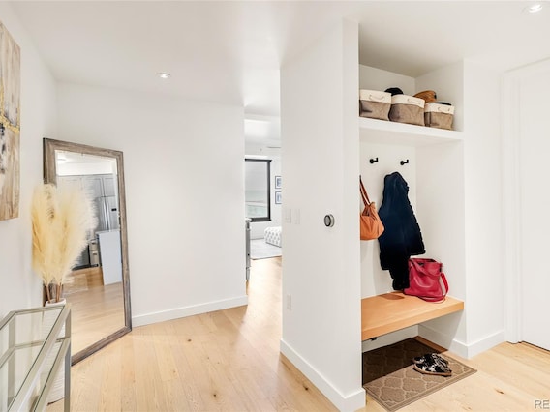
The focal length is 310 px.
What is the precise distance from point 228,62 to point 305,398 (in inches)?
96.2

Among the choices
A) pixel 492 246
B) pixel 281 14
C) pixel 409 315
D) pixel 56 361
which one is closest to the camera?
pixel 56 361

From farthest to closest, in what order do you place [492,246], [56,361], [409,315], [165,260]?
[165,260]
[492,246]
[409,315]
[56,361]

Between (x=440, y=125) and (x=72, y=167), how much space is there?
291 cm

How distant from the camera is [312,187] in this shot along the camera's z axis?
2.11m

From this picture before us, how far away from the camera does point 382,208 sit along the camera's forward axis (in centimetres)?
246

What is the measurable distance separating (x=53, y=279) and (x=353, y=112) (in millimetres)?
2216

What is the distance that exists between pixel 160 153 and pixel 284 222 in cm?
160

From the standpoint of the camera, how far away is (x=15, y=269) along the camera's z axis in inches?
67.5

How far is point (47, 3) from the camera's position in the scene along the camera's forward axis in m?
1.67

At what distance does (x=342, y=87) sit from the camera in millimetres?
1792

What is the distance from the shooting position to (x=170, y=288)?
3.28m

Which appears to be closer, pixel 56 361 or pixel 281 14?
pixel 56 361

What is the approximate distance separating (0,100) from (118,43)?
3.16 ft

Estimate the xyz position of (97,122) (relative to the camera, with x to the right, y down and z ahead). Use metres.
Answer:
(-1.65, -0.78, 2.91)

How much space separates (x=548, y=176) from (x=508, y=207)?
36 centimetres

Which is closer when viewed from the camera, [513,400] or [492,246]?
[513,400]

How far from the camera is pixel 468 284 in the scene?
2367 mm

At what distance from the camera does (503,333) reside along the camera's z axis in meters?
2.57

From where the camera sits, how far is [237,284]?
3635 mm

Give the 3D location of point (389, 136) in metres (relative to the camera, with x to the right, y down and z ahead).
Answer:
(0.85, -0.51, 2.22)

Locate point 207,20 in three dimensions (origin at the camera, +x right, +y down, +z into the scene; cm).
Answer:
(-39, -109, 182)
